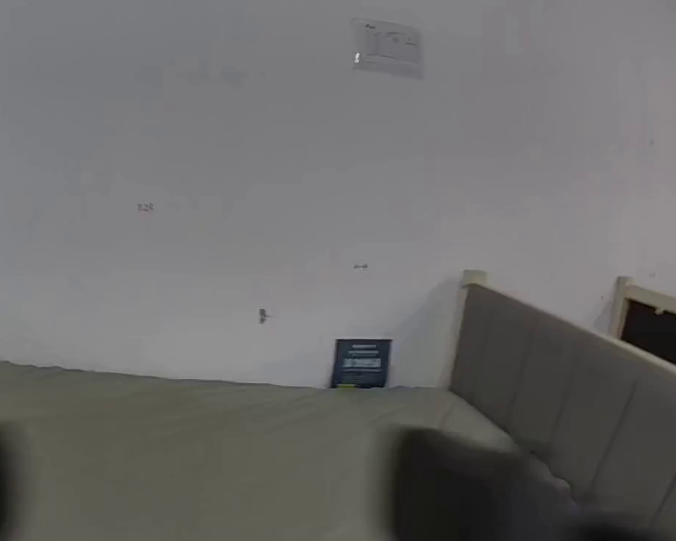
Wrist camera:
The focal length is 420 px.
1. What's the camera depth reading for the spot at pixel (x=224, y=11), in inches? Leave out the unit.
38.9
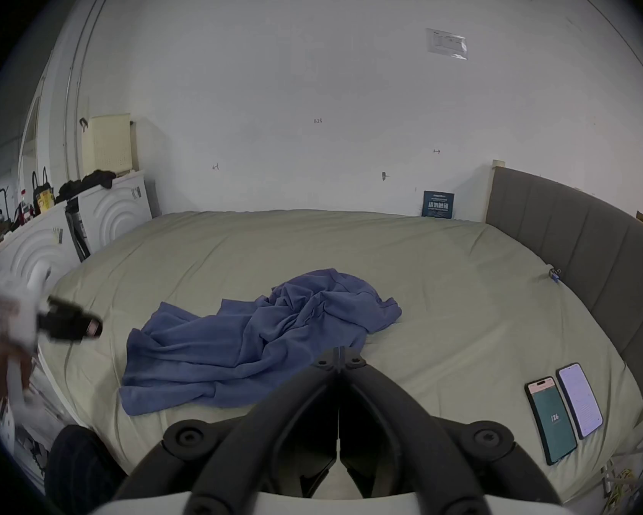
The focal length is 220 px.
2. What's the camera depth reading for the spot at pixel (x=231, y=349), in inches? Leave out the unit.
13.0
